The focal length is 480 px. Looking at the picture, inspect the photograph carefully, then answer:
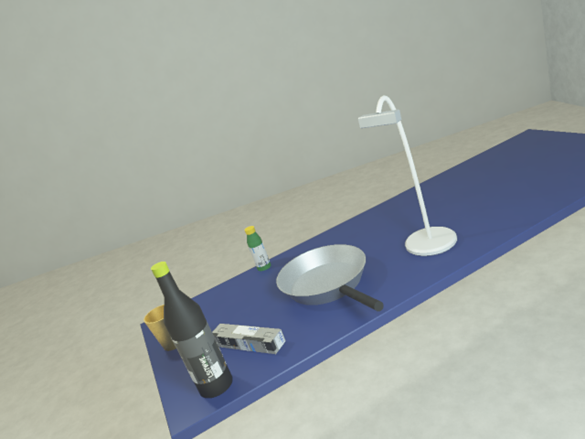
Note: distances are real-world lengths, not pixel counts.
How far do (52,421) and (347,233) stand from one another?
164.7 cm

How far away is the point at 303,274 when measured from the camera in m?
1.323

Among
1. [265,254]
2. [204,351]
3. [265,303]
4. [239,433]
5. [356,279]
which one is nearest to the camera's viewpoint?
[204,351]

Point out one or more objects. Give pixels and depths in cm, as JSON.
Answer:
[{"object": "bottle", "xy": [192, 337], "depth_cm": 93.0}, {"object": "pan", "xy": [325, 276], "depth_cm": 127.5}, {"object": "box", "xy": [249, 337], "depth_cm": 107.6}]

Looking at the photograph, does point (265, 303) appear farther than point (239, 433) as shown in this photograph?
No

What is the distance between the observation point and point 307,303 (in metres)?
1.176

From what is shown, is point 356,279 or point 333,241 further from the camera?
point 333,241

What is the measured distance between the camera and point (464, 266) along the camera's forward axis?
112.7 centimetres

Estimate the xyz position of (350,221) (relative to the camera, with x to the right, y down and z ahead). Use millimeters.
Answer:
(188, 7, 1549)

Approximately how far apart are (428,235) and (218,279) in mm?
1865

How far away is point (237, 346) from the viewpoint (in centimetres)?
110.4

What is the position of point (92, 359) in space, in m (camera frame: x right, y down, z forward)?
(-1.046, 0.735, 2.508)

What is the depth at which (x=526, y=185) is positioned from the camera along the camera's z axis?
1395 millimetres

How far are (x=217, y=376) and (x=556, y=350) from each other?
48.34 inches

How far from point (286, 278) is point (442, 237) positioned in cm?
42.4

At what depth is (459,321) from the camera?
1.893 meters

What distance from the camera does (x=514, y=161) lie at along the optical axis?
5.164 ft

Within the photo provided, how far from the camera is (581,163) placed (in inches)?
55.59
